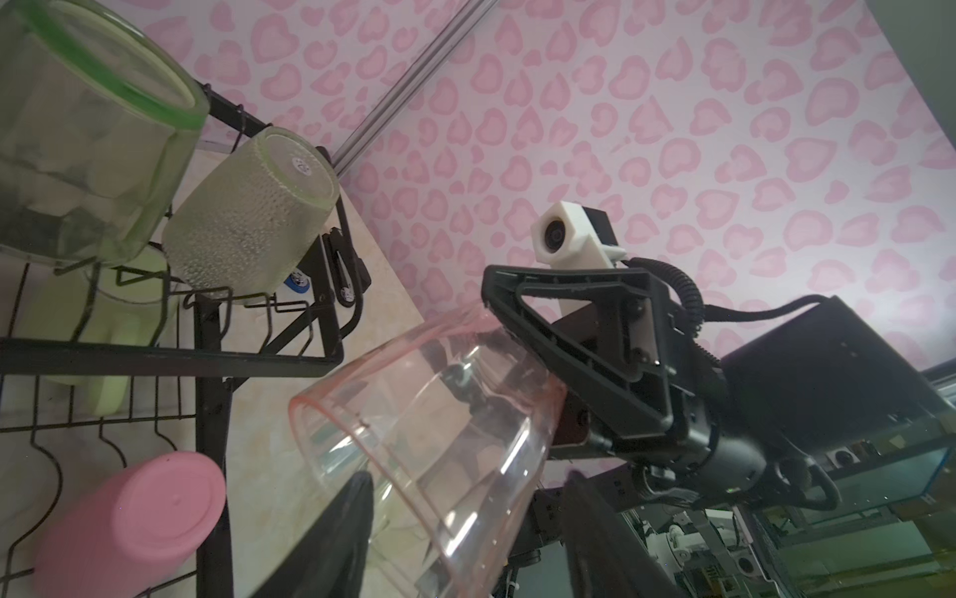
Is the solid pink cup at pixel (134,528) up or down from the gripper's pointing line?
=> Down
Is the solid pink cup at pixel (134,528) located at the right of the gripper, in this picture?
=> No
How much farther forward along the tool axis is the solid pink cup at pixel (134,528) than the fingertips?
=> 2.3 inches
